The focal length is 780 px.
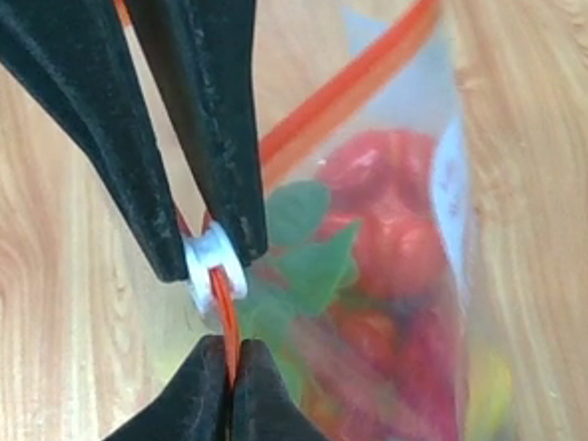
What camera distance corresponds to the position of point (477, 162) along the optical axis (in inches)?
17.99

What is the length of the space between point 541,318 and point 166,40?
1.109 ft

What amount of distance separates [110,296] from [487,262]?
20.4 centimetres

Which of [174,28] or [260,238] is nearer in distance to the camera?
[174,28]

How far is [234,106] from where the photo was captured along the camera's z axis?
4.82 inches

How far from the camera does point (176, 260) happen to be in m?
0.138

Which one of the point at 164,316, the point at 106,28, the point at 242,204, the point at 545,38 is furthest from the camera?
the point at 545,38

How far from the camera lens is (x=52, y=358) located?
39.1 cm

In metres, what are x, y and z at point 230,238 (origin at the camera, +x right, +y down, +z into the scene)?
(-0.012, 0.003, 0.141)

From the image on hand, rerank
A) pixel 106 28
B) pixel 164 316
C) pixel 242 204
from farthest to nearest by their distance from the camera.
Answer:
pixel 164 316 > pixel 242 204 > pixel 106 28

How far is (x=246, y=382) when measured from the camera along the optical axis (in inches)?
4.58

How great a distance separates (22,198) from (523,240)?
0.281 meters

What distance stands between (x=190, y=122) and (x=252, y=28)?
0.020 meters

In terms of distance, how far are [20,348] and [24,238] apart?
0.064 m

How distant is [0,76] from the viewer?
47.4 cm

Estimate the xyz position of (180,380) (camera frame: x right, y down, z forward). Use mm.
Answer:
(-17, 24, 116)

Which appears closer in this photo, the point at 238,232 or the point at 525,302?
the point at 238,232

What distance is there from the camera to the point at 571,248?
432 mm

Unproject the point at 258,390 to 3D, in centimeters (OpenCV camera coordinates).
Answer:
(-0.5, 2.5, 11.2)

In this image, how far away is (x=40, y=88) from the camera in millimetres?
140

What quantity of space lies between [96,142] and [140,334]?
280 mm

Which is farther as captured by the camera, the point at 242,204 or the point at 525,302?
the point at 525,302

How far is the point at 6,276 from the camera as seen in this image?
411 millimetres
